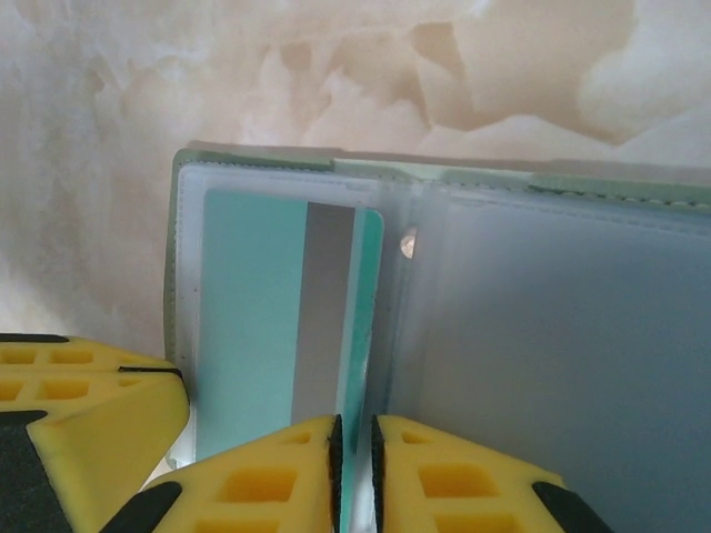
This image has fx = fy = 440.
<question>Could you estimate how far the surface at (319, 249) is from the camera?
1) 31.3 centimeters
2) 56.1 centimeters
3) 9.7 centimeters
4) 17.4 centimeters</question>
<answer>3</answer>
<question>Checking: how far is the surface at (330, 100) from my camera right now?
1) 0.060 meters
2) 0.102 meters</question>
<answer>2</answer>
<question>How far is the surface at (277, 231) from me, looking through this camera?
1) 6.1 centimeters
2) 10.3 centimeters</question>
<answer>2</answer>
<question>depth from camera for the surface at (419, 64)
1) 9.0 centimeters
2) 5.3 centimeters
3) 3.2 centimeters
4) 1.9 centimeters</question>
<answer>1</answer>
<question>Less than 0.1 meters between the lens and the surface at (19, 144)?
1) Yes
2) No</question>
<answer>2</answer>
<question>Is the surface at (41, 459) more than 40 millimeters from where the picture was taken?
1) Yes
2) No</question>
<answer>1</answer>
